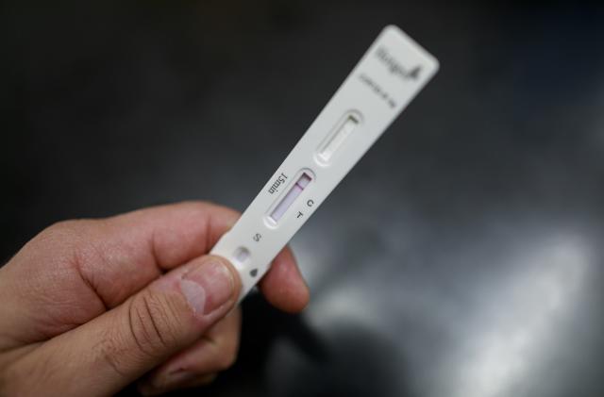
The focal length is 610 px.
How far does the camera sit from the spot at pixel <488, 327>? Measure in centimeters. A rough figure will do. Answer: 24
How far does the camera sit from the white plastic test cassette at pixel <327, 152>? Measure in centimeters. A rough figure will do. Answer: 16
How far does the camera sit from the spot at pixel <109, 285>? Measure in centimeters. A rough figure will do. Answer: 20
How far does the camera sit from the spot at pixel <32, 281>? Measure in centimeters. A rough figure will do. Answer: 19
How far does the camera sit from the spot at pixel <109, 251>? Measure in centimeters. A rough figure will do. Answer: 20
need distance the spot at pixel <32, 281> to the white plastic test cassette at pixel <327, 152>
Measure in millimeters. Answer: 99
